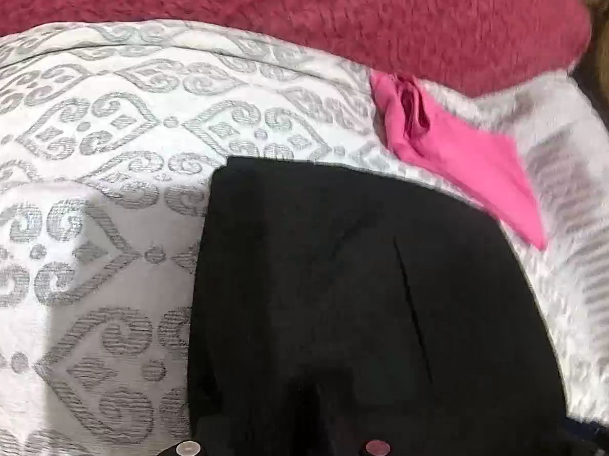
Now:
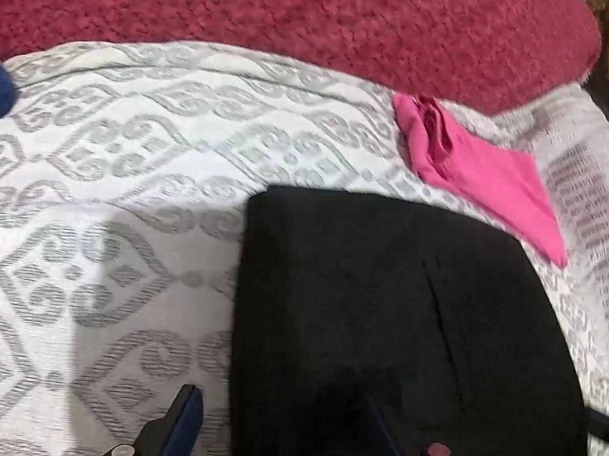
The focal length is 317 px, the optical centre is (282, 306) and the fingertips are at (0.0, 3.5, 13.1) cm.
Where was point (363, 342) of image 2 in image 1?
[330, 318]
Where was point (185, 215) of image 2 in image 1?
[149, 191]
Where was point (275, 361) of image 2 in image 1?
[235, 337]
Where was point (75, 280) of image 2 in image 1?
[40, 259]
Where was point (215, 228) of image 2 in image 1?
[179, 203]
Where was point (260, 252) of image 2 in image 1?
[222, 226]
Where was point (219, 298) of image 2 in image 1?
[181, 273]
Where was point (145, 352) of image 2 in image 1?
[106, 330]
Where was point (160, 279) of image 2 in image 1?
[122, 255]
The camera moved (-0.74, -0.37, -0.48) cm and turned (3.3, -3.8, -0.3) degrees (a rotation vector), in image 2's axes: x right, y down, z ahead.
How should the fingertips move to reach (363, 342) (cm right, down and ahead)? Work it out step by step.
In image 1: (330, 318)
Lens distortion: too large to triangulate
Depth by eye ≈ 15.0 cm
Right of the camera ≈ 4.0 cm
Down from the camera ≈ 1.8 cm
Offset = (right, down, depth) - fingertips = (4.0, 1.8, 15.0) - (0.0, 3.5, 13.1) = (4.0, -1.7, 1.9) cm
Between the fingers? no
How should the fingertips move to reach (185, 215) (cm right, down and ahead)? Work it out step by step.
In image 1: (149, 191)
Lens distortion: too large to triangulate
Depth by eye ≈ 17.3 cm
Right of the camera ≈ -5.7 cm
Down from the camera ≈ -5.3 cm
Offset = (right, down, depth) - fingertips = (-5.7, -5.3, 17.3) - (0.0, 3.5, 13.1) = (-5.7, -8.8, 4.2) cm
Between the fingers? no
